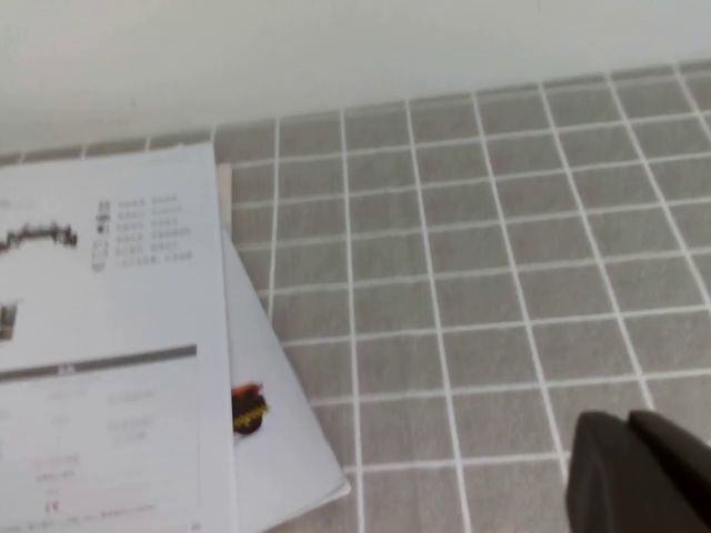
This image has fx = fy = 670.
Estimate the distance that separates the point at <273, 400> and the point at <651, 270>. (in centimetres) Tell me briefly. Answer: I get 22.8 cm.
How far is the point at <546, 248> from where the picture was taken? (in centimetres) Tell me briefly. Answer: The point at <546, 248> sits about 41.3 cm away.
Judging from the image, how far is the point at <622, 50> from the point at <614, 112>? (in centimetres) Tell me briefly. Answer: Somewhere around 5.4 cm.
